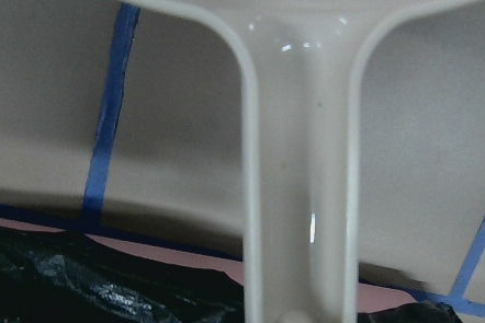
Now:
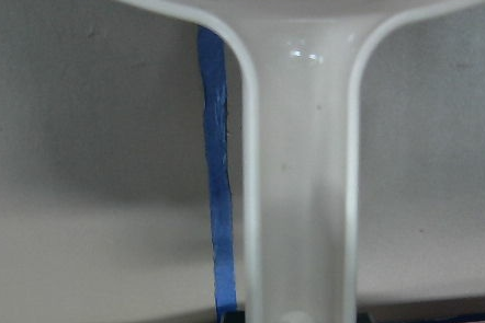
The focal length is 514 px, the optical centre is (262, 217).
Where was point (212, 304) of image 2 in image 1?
[80, 192]
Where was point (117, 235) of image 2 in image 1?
[12, 101]
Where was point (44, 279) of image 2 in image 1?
out of view
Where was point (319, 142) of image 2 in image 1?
moved
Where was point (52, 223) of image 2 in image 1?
out of view
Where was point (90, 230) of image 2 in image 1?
out of view
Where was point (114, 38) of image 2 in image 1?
out of view
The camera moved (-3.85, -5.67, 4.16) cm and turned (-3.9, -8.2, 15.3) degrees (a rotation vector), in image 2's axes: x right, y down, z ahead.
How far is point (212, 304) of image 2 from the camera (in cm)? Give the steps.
In image 1: (80, 192)
Lens distortion: small
Without the rotation = (80, 192) rotated by (3.9, 8.2, -15.3) degrees = (153, 196)
Disparity in y = 196 - 304 = -108 px
Pixels from centre = 196 - 217 = -21 px
Depth = (focal length * move down - pixels from centre * move ahead) / disparity = (514 * (-5.67) - (-21) * 4.16) / (-108) = (-2914.38 - (-87.36)) / (-108) = -2827.02 / (-108) = 26.2 cm
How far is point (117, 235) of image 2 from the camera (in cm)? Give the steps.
In image 1: (12, 101)
Lens distortion: small
Without the rotation = (12, 101) rotated by (3.9, 8.2, -15.3) degrees = (70, 130)
Disparity in y = 130 - 235 = -105 px
Pixels from centre = 130 - 217 = -87 px
Depth = (focal length * move down - pixels from centre * move ahead) / disparity = (514 * (-5.67) - (-87) * 4.16) / (-105) = (-2914.38 - (-361.92)) / (-105) = -2552.46 / (-105) = 24.3 cm
